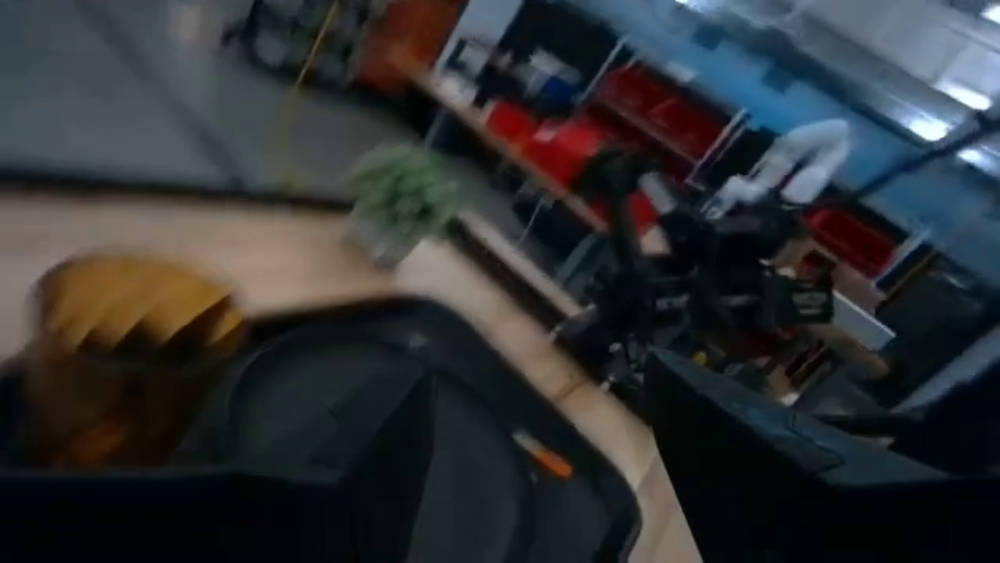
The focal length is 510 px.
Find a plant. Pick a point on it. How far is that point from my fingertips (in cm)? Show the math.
Where the fingertips would meet: at (550, 375), depth: about 11.0 cm
Plant: at (400, 185), depth: about 60.4 cm
Forward = object depth - fingertip depth = 60.4 - 11.0 = 49.4 cm
Right of the fingertips: about -13.3 cm
Down from the fingertips: about -14.0 cm
Distance = sqrt(forward^2 + right^2 + down^2) = sqrt(49.4^2 + (-13.3)^2 + (-14.0)^2) = 53.0 cm
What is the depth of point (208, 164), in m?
2.30
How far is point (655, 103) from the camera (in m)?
4.13
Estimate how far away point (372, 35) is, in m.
4.27
